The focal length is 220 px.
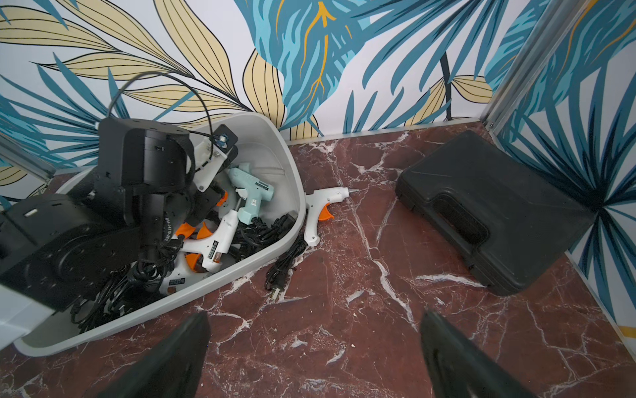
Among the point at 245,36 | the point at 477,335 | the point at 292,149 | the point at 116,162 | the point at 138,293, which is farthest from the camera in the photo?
the point at 292,149

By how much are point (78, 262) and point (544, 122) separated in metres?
0.73

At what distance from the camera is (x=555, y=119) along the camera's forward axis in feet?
1.39

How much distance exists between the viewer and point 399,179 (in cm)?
42.0

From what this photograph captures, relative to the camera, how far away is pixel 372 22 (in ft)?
1.31

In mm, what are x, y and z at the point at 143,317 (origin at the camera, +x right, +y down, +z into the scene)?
(-243, 163, 322)

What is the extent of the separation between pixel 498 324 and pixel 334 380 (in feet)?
0.85

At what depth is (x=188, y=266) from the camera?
0.41m

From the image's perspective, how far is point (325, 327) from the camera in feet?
1.17

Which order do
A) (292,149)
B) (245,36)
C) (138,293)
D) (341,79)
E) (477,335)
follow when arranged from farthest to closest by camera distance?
1. (292,149)
2. (341,79)
3. (245,36)
4. (138,293)
5. (477,335)

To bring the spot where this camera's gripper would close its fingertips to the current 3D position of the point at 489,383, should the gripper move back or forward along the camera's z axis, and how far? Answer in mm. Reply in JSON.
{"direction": "back", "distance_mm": 35}

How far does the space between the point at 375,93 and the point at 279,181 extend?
28.8 cm

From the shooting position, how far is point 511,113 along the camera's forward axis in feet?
1.72

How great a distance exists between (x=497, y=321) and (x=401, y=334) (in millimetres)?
146

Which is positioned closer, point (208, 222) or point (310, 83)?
point (208, 222)

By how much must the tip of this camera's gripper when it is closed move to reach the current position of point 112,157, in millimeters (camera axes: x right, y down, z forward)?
(-183, -83, 108)

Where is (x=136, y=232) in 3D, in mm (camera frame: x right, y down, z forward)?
(-168, 32, 213)

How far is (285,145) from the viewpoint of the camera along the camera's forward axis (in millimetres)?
440

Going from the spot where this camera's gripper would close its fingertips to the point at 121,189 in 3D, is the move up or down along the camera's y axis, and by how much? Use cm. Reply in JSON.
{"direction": "up", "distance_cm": 5.6}

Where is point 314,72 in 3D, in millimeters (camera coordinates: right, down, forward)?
(4, -239, 465)

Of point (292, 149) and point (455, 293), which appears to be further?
point (292, 149)

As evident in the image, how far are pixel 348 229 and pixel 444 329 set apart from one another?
0.36 meters

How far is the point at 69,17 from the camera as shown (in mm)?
368

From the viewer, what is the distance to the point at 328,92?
50.0cm

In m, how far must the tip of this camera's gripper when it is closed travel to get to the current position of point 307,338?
0.30

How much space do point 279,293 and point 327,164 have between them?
0.918ft
